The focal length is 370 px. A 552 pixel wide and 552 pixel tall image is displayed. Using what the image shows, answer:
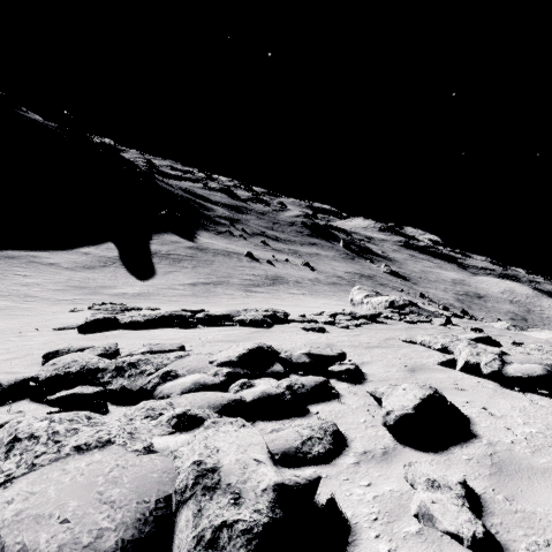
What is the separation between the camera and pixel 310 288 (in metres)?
53.0

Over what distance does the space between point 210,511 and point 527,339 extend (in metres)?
19.2

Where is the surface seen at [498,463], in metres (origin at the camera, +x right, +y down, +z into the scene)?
(2.31, 1.95, 3.71)

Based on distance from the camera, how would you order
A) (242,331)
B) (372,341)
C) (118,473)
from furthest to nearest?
(242,331)
(372,341)
(118,473)

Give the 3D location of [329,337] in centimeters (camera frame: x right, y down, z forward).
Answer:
(175, 197, 1180)

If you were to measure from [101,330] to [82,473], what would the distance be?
11754mm

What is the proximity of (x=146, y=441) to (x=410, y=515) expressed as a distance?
2.61m

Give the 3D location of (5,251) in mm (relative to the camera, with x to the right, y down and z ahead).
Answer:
(-28711, -2611, 41859)

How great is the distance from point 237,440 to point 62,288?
34.7 meters

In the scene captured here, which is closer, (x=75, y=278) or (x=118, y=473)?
(x=118, y=473)

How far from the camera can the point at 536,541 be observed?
2449 millimetres

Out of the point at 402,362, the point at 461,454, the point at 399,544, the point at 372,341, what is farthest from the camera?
the point at 372,341

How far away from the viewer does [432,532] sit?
2.81m

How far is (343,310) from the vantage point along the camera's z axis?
20.8m

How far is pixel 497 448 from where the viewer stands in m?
4.03

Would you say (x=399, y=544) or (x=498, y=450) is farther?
(x=498, y=450)

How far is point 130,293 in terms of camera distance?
35593mm

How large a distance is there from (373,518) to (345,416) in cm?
226

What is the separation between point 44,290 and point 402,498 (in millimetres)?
34550

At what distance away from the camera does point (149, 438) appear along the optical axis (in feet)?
13.5

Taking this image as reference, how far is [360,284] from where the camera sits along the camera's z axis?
76358 millimetres

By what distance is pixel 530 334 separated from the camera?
76.5ft
